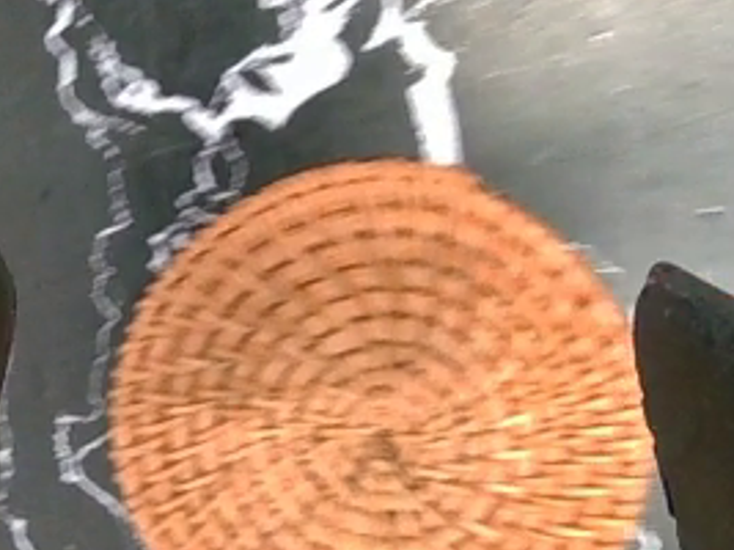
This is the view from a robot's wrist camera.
Q: What depth does the camera see the point at (259, 119) at? Answer in mm.
A: 193 millimetres.
Q: From where this photo was taken, how far away is the point at (130, 185)? Answer in mm.
A: 196 millimetres.
Q: Checking: how far is the rattan coaster @ (377, 455) from my camera right now? Answer in mm.
A: 201 millimetres.
Q: How far does the camera sit from the point at (446, 152)? Answer in mm.
A: 195 millimetres.
Q: Can you tell how far the point at (578, 515) is from the camera? Answer in mm.
A: 205 millimetres.
Q: What depth would a depth sensor at the camera report for the point at (119, 61)? Answer in mm.
A: 190 millimetres.
Q: What's the range from the camera to the point at (105, 262)? Answer in mm.
A: 199 millimetres.
Q: How far away does the point at (119, 405) sit from the point where this was shot? Answer in mm.
A: 201 millimetres.
